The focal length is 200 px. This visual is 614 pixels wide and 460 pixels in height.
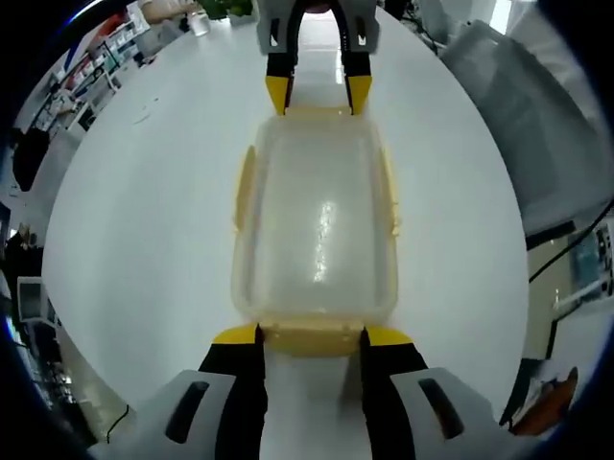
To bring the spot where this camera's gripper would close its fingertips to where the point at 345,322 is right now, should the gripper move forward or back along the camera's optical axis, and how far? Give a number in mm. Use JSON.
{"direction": "back", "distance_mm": 20}

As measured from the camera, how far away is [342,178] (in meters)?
0.15

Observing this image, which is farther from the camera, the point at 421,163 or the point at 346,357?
the point at 421,163

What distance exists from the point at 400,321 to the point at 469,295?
71 millimetres

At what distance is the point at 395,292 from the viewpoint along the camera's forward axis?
0.13m

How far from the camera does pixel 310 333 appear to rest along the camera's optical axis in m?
0.10

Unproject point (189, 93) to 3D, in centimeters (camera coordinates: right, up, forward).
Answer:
(-20.8, 23.2, 23.9)

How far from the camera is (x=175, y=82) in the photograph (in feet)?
0.89

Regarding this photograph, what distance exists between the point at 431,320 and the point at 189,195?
0.24 metres

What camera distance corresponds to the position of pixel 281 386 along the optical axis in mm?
119

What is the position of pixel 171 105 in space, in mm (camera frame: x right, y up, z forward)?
(-240, 212, 235)

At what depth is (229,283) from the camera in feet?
0.47

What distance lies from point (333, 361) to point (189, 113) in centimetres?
33.7

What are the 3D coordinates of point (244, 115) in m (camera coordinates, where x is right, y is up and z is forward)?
(-0.079, 0.134, 0.201)

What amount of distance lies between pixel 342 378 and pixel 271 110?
0.27 metres

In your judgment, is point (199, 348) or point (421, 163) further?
point (421, 163)

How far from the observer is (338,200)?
14.9 cm

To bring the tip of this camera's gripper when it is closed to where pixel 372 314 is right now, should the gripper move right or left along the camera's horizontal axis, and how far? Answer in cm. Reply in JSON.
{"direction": "right", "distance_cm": 4.2}

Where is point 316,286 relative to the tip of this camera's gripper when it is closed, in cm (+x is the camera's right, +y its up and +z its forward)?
(0.5, 1.4, 0.5)

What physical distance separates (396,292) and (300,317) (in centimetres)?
7.0

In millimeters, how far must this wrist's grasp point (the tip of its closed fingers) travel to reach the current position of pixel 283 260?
38

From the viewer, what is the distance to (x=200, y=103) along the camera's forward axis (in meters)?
0.22

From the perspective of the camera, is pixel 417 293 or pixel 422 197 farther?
pixel 422 197

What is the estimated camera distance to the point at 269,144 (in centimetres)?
17.3

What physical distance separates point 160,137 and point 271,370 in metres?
0.31
